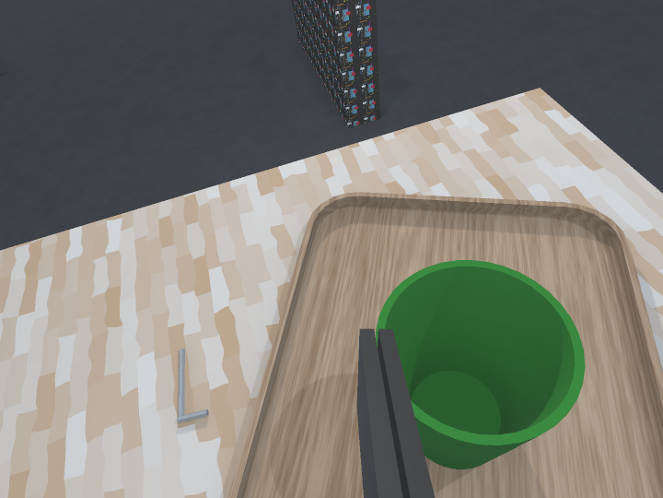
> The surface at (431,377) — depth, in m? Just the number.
0.226
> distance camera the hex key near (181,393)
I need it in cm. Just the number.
24.1
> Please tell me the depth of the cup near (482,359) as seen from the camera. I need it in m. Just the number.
0.210
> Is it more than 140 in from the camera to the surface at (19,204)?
no
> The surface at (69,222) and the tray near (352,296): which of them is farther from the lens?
surface at (69,222)
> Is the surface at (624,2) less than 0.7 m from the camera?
no
